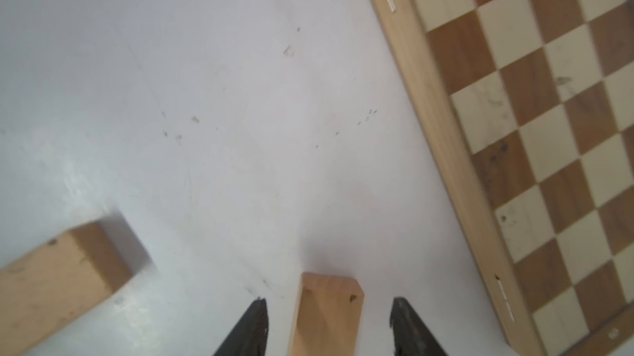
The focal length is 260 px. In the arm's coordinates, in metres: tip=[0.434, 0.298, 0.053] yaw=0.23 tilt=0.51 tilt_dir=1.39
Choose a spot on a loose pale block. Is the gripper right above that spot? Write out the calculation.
Loose pale block: pixel (327, 339)
Spot straight below the gripper: (322, 298)
Offset right in the picture ≈ 0.001 m
Offset up in the picture ≈ -0.016 m
Picture right, in the arm's axes = (cos(yaw), sin(yaw)) = (cos(0.23), sin(0.23)) = (0.974, 0.228)
Picture up, in the arm's axes = (-sin(yaw), cos(yaw)) = (-0.228, 0.974)
Move = offset right × picture right + offset up × picture up = 0.001 × (0.974, 0.228) + (-0.016) × (-0.228, 0.974) = (0.005, -0.015) m
Goal = tip + move = (0.434, 0.298) + (0.005, -0.015) = (0.439, 0.283) m
Length of the move = √(0.005² + (-0.015)²) = 0.016 m
Lined up (within 0.02 m)? 0.016 < 0.02, so yes
